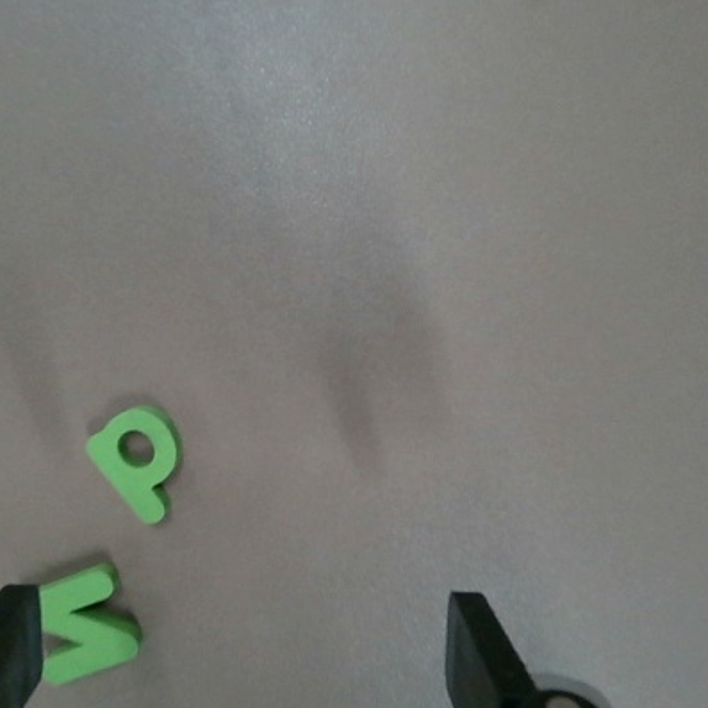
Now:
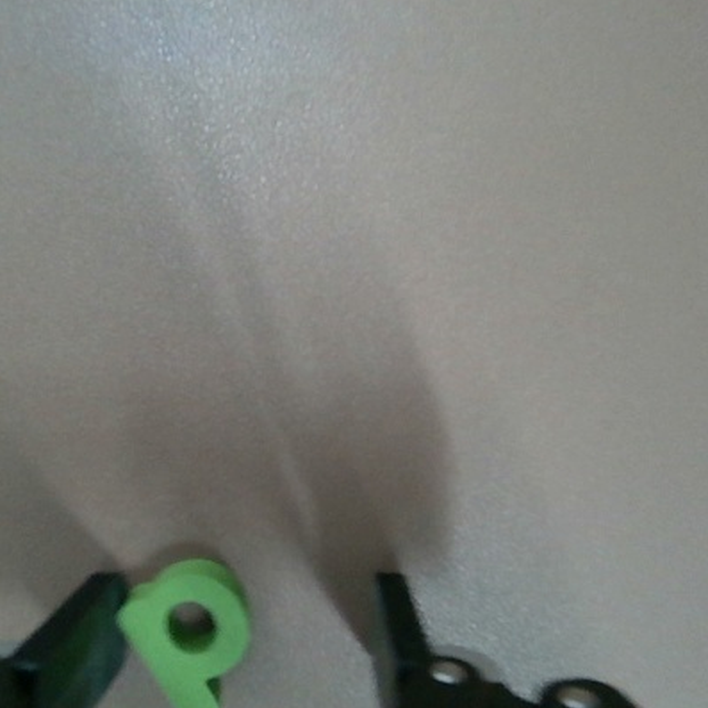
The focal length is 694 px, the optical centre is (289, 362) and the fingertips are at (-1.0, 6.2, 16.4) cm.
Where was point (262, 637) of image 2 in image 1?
[197, 459]
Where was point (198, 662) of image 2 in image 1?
[144, 473]
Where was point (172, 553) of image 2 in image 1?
[121, 402]
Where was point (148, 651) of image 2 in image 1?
[109, 470]
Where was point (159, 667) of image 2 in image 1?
[118, 481]
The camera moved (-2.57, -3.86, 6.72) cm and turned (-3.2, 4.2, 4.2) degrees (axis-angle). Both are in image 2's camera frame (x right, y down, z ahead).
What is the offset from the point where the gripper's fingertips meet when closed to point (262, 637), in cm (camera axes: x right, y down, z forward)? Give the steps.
Same point in image 1: (197, 459)
Lens distortion: small
Without the rotation = (197, 459) rotated by (3.2, -4.2, -4.2) degrees = (151, 429)
Shift in y = 429 - 637 = -208 px
Pixels from centre = 429 - 362 = 67 px
Depth = (focal length · move down - pixels from centre · move ahead) / shift = (694 · (-3.86) - 67 · 6.72) / (-208) = (-2678.84 - 450.24) / (-208) = -3129.08 / (-208) = 15.0 cm
Right of the camera = (x - centre x) · depth / focal length = (262 - 289) · 15.0 / 694 = -0.6 cm
Down from the camera = (y - centre y) · depth / focal length = (637 - 362) · 15.0 / 694 = 5.9 cm
Offset = (right, down, depth) - fingertips = (-0.6, 5.9, 15.0) - (-1.0, 6.2, 16.4) = (0.4, -0.3, -1.4) cm
If I closed now, would that point be between the fingertips? yes
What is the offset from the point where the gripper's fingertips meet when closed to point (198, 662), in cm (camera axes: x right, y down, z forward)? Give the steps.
Same point in image 1: (144, 473)
Lens distortion: small
Without the rotation = (144, 473) rotated by (3.2, -4.2, -4.2) degrees = (99, 447)
Shift in y = 447 - 662 = -215 px
Pixels from centre = 447 - 362 = 85 px
Depth = (focal length · move down - pixels from centre · move ahead) / shift = (694 · (-3.86) - 85 · 6.72) / (-215) = (-2678.84 - 571.2) / (-215) = -3250.04 / (-215) = 15.1 cm
Right of the camera = (x - centre x) · depth / focal length = (198 - 289) · 15.1 / 694 = -2.0 cm
Down from the camera = (y - centre y) · depth / focal length = (662 - 362) · 15.1 / 694 = 6.5 cm
Offset = (right, down, depth) - fingertips = (-2.0, 6.5, 15.1) - (-1.0, 6.2, 16.4) = (-1.0, 0.3, -1.3) cm
If I closed now, would that point be between the fingertips? yes
